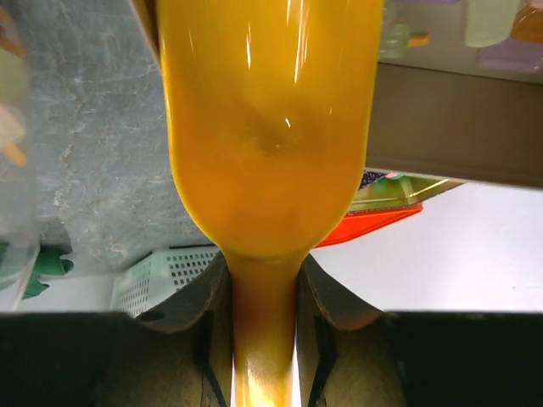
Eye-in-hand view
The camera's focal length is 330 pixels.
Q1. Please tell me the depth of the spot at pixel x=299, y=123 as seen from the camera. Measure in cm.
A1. About 9.6 centimetres from the camera.

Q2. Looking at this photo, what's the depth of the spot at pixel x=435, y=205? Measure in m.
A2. I'd estimate 0.571 metres.

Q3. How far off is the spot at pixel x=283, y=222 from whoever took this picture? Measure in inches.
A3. Maybe 4.1 inches.

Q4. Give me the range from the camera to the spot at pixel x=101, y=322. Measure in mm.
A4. Depth: 34 millimetres.

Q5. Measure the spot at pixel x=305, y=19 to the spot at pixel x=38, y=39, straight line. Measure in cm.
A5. About 12.0 centimetres apart.

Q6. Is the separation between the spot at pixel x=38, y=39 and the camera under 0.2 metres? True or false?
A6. True

